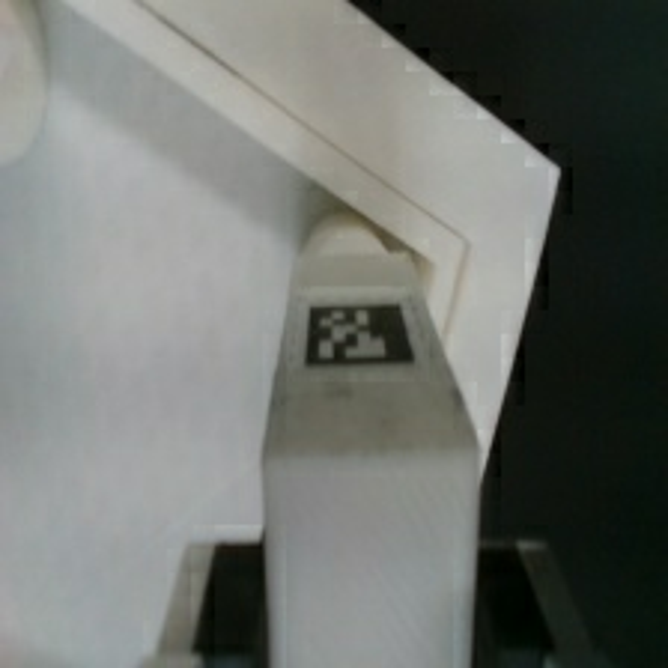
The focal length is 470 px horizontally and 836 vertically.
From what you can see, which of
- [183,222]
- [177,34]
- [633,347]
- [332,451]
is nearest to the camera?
[332,451]

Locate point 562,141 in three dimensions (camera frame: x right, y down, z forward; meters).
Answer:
(0.077, -0.036, 0.163)

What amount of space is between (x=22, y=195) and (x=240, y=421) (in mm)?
80

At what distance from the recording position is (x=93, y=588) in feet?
0.56

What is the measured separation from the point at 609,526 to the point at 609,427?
0.02 meters

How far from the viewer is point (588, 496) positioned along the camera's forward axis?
7.16 inches

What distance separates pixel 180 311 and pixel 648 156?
16.6 cm

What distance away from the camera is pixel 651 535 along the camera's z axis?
18.7cm

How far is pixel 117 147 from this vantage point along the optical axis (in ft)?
0.49

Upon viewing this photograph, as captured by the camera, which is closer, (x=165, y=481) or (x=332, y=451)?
(x=332, y=451)

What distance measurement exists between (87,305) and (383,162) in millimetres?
101

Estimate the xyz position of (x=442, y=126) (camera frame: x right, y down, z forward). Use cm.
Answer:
(2.9, -3.1, 13.0)

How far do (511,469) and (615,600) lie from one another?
0.186 ft

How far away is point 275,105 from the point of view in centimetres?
12.7

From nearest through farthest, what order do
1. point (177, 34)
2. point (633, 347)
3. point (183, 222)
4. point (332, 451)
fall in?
point (332, 451), point (177, 34), point (183, 222), point (633, 347)

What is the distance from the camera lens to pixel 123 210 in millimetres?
153

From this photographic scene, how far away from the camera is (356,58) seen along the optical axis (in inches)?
4.95

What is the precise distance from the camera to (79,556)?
0.17 m

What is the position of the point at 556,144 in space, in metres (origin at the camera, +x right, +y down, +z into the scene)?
(0.075, -0.036, 0.163)

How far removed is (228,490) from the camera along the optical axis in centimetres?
16.9

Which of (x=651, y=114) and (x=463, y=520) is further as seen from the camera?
(x=651, y=114)

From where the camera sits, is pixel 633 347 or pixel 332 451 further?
pixel 633 347
